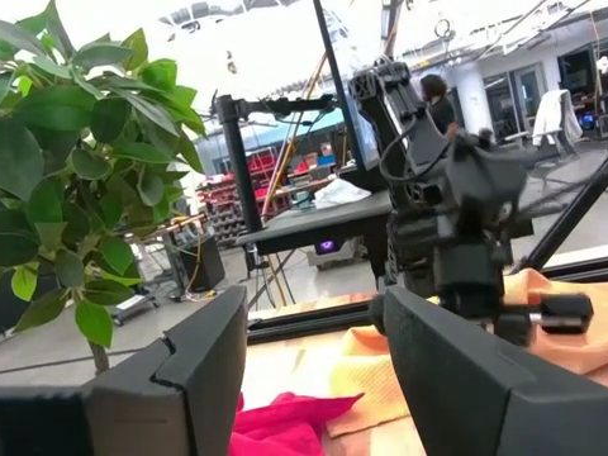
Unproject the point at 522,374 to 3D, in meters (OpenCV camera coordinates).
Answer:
(0.033, 0.022, 0.063)

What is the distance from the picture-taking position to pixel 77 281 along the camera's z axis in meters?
0.221

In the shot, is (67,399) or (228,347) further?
(228,347)

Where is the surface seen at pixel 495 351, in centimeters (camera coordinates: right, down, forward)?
(3.2, 2.1, 7.0)

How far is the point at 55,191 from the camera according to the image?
0.688ft

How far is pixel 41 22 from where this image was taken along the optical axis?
7.98 inches

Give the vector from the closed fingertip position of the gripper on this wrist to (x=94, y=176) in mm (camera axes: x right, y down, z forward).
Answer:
(-113, -47, 97)

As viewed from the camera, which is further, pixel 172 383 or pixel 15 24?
pixel 15 24

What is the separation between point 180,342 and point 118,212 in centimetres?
19.7

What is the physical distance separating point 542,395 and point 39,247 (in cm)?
24.7

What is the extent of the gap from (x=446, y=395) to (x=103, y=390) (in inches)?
2.42

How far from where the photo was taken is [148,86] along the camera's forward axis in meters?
0.241

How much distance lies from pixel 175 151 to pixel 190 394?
0.644 ft

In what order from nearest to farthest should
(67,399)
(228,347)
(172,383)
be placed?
(67,399) → (172,383) → (228,347)

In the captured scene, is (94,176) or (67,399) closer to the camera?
(67,399)

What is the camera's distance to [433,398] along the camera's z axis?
8.0cm

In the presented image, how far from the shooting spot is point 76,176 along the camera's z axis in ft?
0.721

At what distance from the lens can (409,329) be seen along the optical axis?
3.55 inches

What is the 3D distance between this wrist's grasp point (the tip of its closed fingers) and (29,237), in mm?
191

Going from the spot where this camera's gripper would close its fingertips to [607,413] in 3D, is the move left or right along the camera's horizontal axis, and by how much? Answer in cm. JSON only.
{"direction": "right", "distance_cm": 2.8}

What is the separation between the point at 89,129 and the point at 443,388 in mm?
218

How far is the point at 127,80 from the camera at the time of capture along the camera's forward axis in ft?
0.750

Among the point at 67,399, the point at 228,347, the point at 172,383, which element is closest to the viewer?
the point at 67,399

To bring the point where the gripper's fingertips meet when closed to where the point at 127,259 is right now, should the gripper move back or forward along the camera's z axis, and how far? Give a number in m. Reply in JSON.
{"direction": "forward", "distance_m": 0.134}

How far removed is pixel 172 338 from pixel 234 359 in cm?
1.8

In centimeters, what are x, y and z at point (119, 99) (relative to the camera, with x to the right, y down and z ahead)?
(-10.0, -6.9, 21.5)

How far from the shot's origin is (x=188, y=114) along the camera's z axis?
0.258 m
